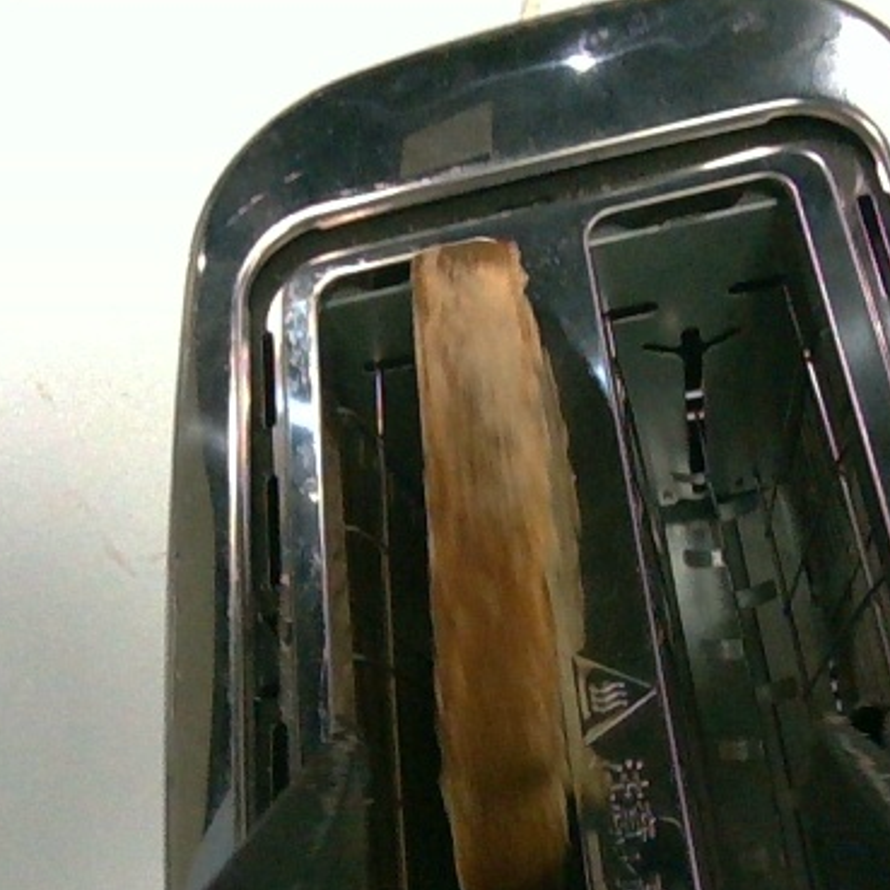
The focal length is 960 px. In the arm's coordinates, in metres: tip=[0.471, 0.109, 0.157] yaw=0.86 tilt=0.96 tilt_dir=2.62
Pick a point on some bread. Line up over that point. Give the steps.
Bread: pixel (495, 635)
Where the gripper would land: (599, 800)
Gap right in the picture ~ -0.009 m
Gap up in the picture ~ 0.018 m
Picture right, in the arm's axes = (cos(yaw), sin(yaw)) = (cos(0.86), sin(0.86)) = (0.652, 0.758)
Picture up, in the arm's axes = (-sin(yaw), cos(yaw)) = (-0.758, 0.652)
Move = gap right * picture right + gap up * picture up = -0.009 * (0.652, 0.758) + 0.018 * (-0.758, 0.652) = (-0.020, 0.005) m
Target = tip + move = (0.471, 0.109) + (-0.020, 0.005) = (0.451, 0.114) m
Length of the move = sqrt((-0.020)**2 + 0.005**2) = 0.021 m
Lined up already (within 0.02 m)? 0.021 >= 0.02, so no
